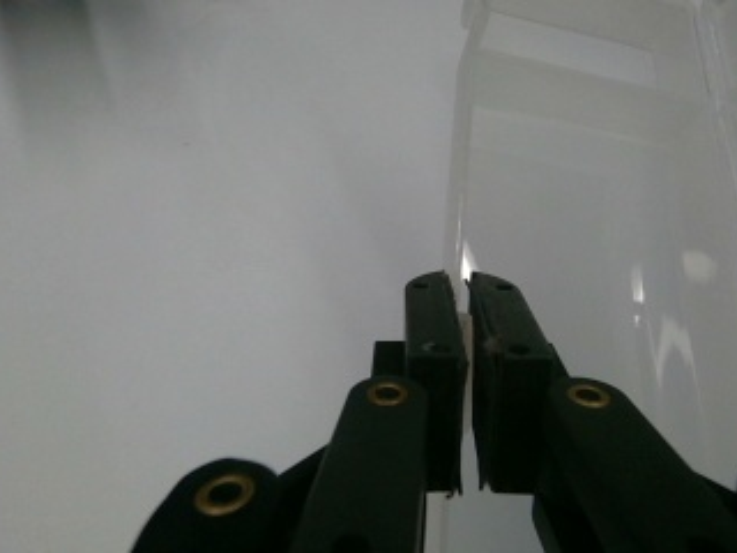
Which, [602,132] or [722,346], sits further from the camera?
[602,132]

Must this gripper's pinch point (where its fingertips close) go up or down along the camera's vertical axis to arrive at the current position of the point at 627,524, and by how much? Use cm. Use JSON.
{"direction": "down", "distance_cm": 1.8}

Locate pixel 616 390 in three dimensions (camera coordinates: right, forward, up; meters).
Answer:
(0.035, 0.069, -0.016)

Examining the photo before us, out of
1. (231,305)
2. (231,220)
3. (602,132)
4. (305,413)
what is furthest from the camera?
(602,132)

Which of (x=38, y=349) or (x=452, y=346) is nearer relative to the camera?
(x=452, y=346)

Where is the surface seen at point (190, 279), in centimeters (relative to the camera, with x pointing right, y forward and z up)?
(-6.5, 18.9, -0.1)

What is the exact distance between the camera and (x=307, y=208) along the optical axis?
8.09 inches

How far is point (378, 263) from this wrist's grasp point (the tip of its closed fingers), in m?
0.081

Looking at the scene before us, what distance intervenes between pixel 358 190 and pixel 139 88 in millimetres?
121

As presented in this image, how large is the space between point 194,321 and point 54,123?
12.6cm

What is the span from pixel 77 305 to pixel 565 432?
0.581 feet

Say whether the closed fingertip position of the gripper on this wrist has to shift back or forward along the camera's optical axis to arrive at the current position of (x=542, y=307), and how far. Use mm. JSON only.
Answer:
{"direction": "forward", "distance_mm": 71}

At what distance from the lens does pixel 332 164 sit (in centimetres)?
21.8

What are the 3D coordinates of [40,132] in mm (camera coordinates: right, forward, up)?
(-143, 229, 63)

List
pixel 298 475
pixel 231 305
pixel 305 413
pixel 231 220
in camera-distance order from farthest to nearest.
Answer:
pixel 231 220 → pixel 231 305 → pixel 305 413 → pixel 298 475

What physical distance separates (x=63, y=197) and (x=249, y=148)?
76 mm

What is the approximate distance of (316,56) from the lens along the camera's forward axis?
257 millimetres

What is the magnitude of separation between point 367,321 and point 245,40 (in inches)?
6.87

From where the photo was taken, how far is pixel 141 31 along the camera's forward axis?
268 millimetres

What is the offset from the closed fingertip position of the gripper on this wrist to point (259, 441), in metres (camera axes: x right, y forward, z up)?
(-0.051, 0.047, -0.045)

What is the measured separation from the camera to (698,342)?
0.179m

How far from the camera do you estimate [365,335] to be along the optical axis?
6.92 inches

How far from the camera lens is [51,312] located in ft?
0.601

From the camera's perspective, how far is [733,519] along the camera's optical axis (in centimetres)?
4.6

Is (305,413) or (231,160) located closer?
(305,413)

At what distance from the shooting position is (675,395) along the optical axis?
0.171 meters

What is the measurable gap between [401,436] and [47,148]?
228 mm
